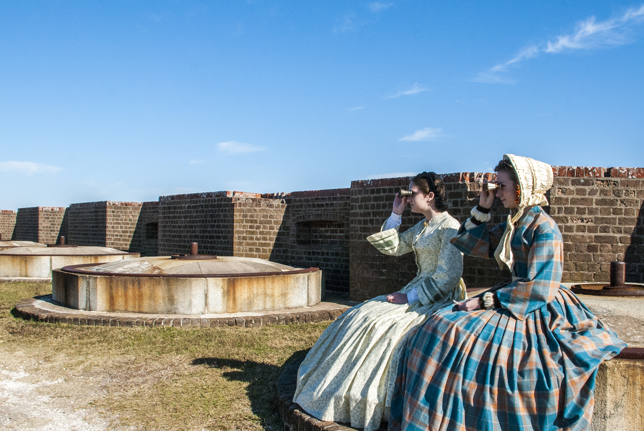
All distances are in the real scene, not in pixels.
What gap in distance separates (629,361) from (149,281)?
655cm

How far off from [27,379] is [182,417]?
2.00 meters

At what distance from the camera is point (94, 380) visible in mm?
5274

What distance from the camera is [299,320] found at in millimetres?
7941

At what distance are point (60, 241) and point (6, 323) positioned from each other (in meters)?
7.44

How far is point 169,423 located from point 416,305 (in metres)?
1.92

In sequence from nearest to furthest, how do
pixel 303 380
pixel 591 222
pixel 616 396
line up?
pixel 616 396 < pixel 303 380 < pixel 591 222

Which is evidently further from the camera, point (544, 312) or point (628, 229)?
point (628, 229)

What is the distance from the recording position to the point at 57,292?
922 centimetres

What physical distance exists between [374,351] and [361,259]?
6990 mm

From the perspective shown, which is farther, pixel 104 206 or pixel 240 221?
pixel 104 206

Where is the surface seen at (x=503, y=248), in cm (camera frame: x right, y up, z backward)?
(100, -18, -313)

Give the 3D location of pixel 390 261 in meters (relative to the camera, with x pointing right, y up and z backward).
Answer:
(1.18, -0.79, -9.91)

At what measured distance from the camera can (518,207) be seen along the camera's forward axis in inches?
122

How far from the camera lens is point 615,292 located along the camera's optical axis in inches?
148

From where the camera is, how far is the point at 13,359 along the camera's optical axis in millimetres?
6134

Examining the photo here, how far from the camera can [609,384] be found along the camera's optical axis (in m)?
2.69

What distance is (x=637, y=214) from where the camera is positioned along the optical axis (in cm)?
804

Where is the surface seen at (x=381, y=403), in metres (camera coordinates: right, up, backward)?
(0.33, -1.05, -3.20)

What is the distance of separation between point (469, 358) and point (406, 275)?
268 inches

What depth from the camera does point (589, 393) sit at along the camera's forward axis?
2.64 meters

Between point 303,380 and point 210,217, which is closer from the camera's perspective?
point 303,380

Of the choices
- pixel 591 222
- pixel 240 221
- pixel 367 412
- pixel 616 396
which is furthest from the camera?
pixel 240 221
